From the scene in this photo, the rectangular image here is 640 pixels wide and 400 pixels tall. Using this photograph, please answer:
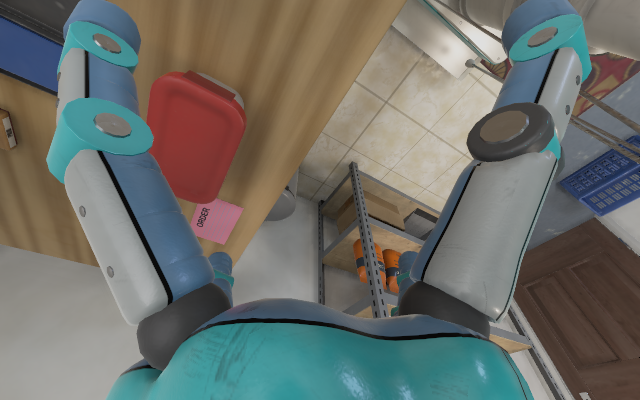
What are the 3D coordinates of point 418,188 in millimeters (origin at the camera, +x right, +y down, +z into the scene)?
(646, -75, 1604)

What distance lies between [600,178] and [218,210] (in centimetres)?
224.4

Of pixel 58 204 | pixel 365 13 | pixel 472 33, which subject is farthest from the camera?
pixel 472 33

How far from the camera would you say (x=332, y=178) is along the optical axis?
154.4 cm

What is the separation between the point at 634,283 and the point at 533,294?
0.542 metres

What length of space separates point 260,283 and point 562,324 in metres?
2.138

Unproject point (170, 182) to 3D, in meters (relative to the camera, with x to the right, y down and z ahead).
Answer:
(-0.203, -0.024, 0.332)

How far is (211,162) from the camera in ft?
1.018

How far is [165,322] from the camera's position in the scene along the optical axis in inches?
1.60

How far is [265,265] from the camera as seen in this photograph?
1.167 metres

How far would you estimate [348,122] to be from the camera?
1291mm

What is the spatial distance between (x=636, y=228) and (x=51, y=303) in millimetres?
2981

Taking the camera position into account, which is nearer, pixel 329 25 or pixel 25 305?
pixel 329 25

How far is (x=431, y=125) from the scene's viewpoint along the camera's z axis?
51.41 inches

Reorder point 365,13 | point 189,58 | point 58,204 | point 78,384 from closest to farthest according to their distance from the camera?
point 365,13 → point 189,58 → point 58,204 → point 78,384

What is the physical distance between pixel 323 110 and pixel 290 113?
45 millimetres

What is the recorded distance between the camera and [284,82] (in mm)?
306

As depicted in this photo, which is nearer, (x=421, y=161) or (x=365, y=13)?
(x=365, y=13)

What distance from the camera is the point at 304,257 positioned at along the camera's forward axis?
132.4 cm

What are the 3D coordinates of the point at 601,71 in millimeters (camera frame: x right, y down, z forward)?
(1295, -591, 1126)

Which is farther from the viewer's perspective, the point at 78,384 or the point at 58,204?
the point at 78,384

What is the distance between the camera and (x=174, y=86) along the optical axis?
0.244m

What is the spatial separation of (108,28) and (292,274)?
4.019ft
